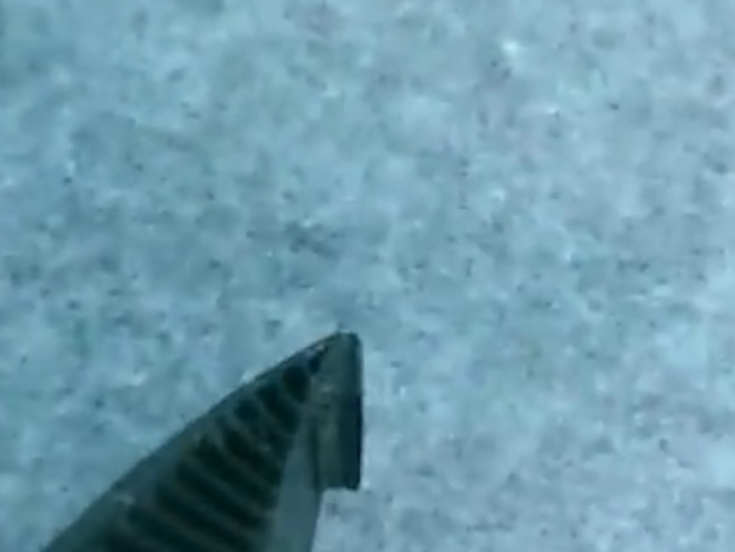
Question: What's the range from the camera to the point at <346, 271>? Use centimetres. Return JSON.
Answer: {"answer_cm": 13.2}

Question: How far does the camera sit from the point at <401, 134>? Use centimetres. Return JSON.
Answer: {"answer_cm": 13.2}

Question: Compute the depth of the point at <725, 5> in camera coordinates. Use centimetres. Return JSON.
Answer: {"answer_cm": 13.8}

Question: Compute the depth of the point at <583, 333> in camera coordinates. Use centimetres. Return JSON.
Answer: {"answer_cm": 13.6}

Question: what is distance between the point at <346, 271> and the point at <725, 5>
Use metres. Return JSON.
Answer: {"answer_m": 0.070}

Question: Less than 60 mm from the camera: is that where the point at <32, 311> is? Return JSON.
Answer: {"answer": false}

